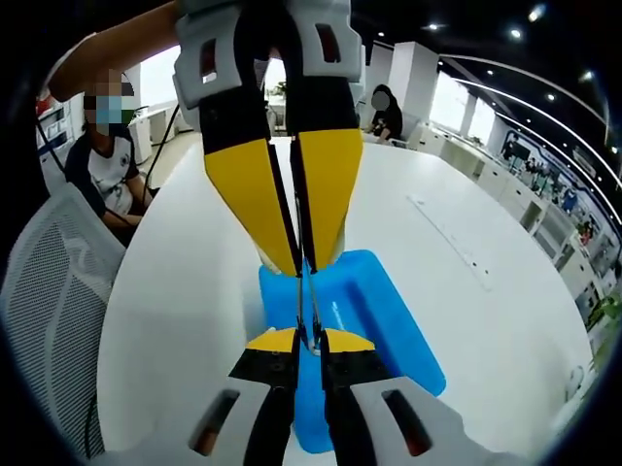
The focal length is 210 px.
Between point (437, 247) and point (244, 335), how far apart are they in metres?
0.337

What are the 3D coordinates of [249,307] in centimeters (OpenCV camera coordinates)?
(-6.9, 7.5, 20.5)

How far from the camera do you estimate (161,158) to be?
233.9cm

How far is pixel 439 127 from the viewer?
3.465 meters

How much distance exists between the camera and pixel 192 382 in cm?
13.1

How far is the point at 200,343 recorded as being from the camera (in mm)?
163

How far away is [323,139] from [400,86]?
4.397m

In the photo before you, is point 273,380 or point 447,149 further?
point 447,149

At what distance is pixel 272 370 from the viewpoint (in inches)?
2.59

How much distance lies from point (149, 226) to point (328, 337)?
1.149ft

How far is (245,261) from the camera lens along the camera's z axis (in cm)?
25.2

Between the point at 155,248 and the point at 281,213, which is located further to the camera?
the point at 155,248

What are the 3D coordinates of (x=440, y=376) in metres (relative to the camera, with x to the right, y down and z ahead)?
(0.103, 0.112, 0.114)

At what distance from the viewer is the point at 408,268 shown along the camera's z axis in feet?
0.910

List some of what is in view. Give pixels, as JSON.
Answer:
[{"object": "tweezers", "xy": [299, 301]}]

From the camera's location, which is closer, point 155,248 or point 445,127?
point 155,248

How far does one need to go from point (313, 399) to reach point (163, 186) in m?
0.494

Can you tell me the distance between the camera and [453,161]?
2.318 m
